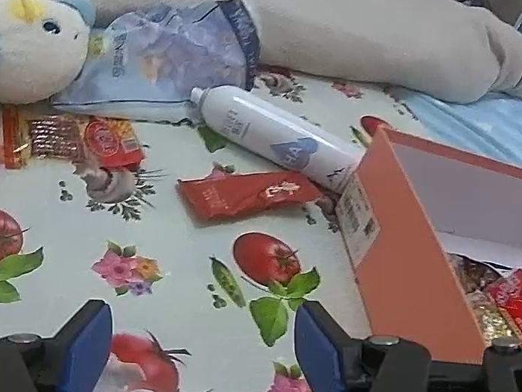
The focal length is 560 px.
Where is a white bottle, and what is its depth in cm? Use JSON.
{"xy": [249, 120], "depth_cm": 62.4}
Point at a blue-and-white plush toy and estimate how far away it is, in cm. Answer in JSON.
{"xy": [21, 46], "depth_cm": 51.9}
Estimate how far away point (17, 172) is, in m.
0.509
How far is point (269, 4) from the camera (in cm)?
80.6
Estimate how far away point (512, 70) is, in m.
1.065
